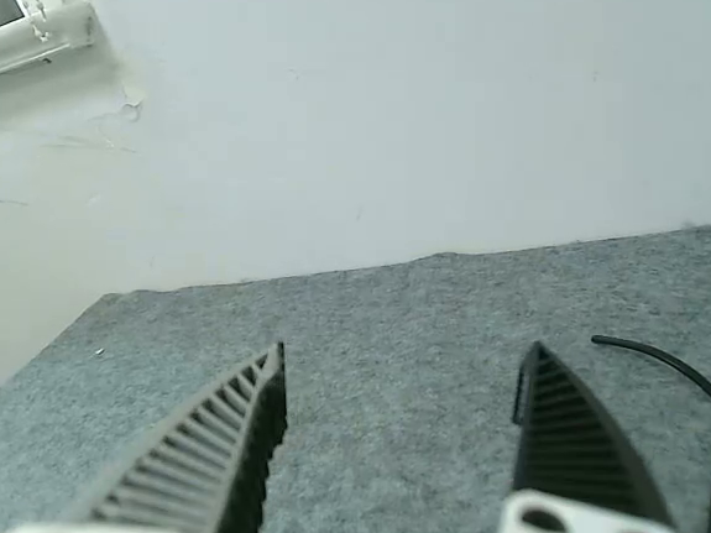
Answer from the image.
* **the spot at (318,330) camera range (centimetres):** 42.7
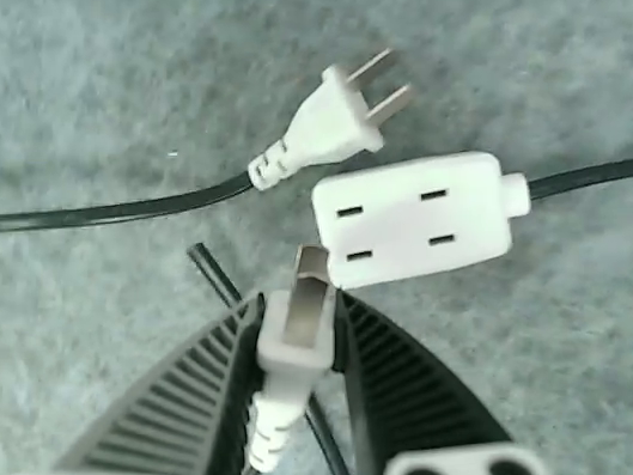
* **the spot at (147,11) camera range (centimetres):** 15.9
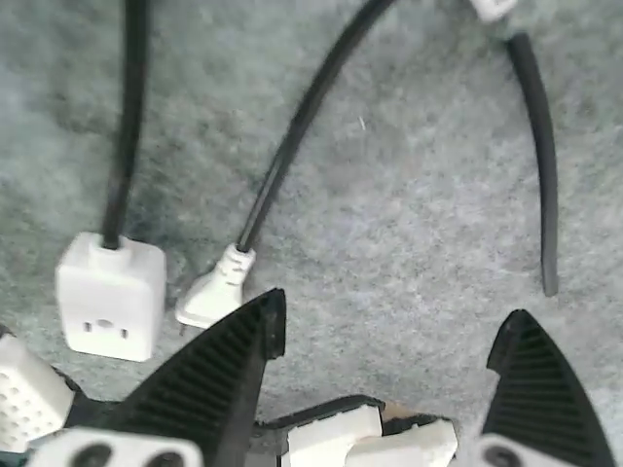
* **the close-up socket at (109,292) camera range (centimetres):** 13.1
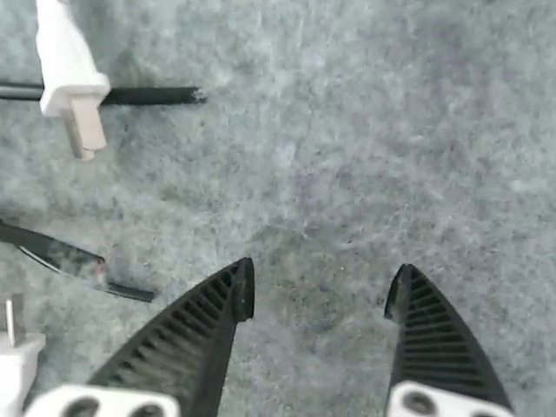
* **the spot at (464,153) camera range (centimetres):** 15.7
